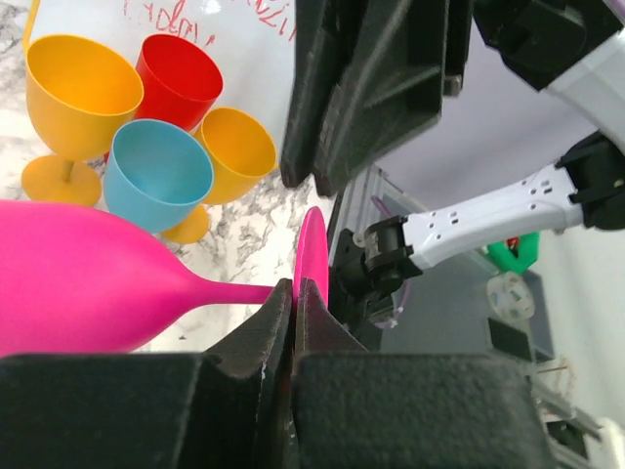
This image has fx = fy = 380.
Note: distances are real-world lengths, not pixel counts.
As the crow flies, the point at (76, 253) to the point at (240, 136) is 293mm.
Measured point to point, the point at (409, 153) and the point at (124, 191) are 607mm apart.
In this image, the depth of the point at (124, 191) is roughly 298mm.
